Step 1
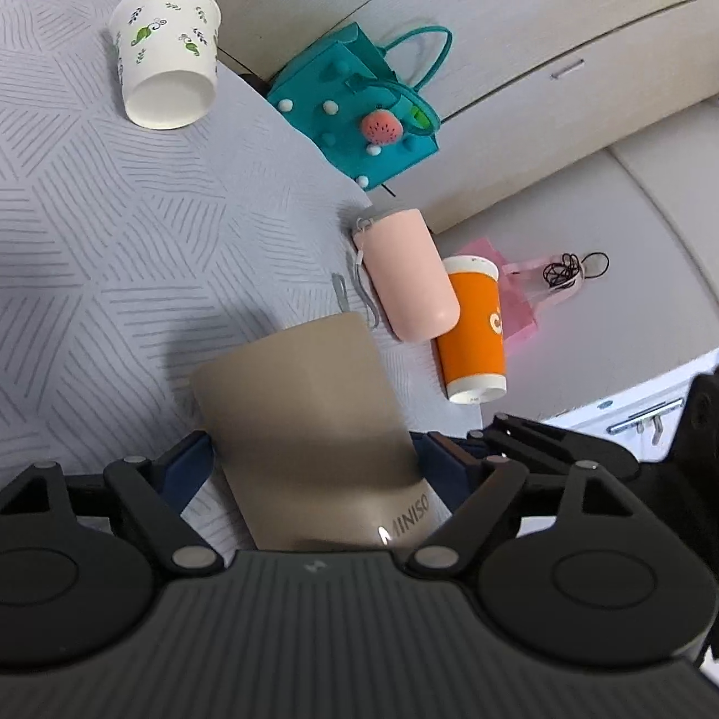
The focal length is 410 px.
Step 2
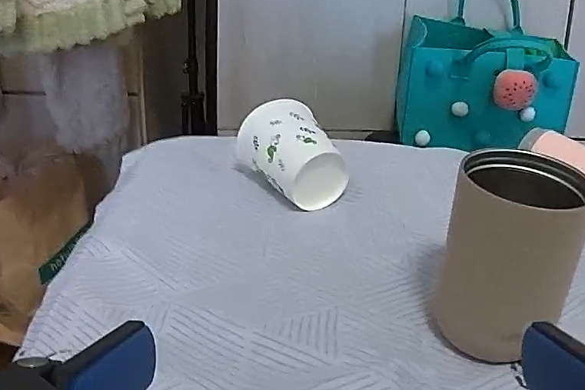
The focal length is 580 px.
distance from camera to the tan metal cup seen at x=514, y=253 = 10.7 inches.
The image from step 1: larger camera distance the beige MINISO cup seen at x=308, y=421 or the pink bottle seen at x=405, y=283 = The pink bottle.
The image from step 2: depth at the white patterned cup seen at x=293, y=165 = 16.9 inches.
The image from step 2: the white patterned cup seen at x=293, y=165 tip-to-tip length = 4.0 inches.
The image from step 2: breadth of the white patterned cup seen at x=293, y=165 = 2.5 inches.
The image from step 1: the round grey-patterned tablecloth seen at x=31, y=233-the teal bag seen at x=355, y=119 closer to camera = The round grey-patterned tablecloth.
